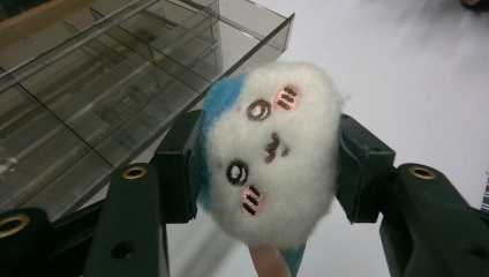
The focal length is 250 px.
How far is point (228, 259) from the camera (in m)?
0.177
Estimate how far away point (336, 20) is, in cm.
33.8
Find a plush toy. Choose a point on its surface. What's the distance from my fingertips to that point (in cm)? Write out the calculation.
Where the fingertips would meet: at (266, 143), depth ≈ 11.2 cm
Plush toy: at (272, 106), depth ≈ 9.1 cm
Ahead = object depth − fingertip depth = 9.1 − 11.2 = -2.1 cm
Right of the fingertips ≈ 0.0 cm
Down from the fingertips ≈ -1.3 cm
Distance = √(ahead² + right² + down²) = √((-2.1)² + 0.0² + (-1.3)²) = 2.5 cm
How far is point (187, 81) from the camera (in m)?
0.238
